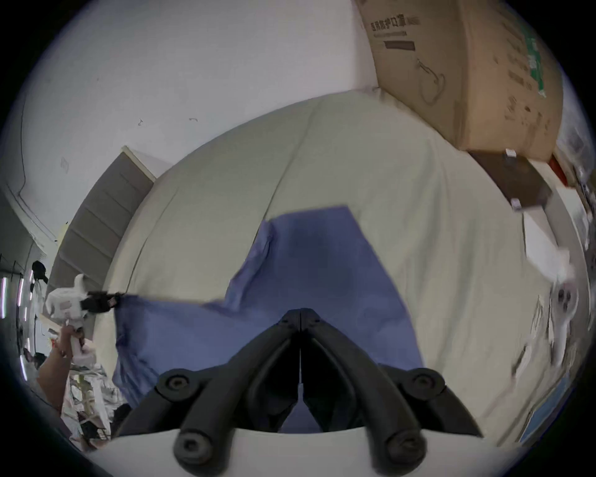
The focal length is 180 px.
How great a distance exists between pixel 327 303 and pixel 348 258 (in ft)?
0.201

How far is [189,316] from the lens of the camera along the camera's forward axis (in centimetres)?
23.9

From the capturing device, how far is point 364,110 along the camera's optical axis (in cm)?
41.8

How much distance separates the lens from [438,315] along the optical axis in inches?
5.46

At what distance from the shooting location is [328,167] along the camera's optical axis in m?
0.314

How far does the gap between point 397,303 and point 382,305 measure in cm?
1.8

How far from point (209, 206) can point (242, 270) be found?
8.95 inches

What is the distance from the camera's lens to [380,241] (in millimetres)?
207

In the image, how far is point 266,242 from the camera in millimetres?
263

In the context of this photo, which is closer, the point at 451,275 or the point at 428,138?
the point at 451,275

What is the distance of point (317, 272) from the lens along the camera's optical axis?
214 mm

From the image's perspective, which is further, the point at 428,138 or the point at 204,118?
the point at 204,118

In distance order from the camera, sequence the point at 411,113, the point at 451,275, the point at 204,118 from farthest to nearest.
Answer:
1. the point at 204,118
2. the point at 411,113
3. the point at 451,275

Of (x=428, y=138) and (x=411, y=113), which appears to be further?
(x=411, y=113)

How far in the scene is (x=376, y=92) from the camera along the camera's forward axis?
49.8 centimetres

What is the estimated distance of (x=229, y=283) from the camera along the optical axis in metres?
0.248

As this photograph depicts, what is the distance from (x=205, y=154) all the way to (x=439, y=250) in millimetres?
884

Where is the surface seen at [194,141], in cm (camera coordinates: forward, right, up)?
(80.5, -59.6, 56.2)

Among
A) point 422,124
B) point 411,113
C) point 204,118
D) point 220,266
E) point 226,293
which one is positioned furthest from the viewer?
point 204,118

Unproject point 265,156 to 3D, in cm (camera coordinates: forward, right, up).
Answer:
(42.3, -8.4, 21.6)

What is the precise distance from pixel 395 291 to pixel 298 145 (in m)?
0.382

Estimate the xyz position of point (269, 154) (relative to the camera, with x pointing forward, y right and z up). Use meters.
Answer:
(0.423, -0.075, 0.220)

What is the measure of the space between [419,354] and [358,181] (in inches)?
10.19
